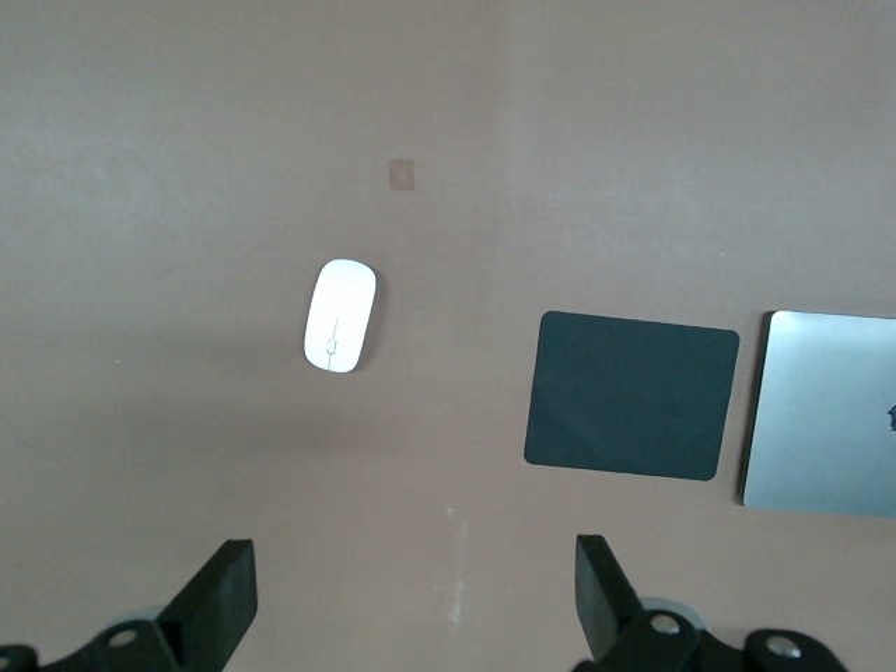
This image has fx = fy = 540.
Input: what is distance of the mouse to the camera
Answer in millimeters. Reply in plain English.
Output: Estimated at 532 mm.
Input: wondering how long the mouse is
Answer in millimeters. Reply in plain English.
Output: around 111 mm
Input: To pick up the mouse, how wide is it across, in millimeters? Reply in plain English.
Output: About 59 mm, judging by the image.
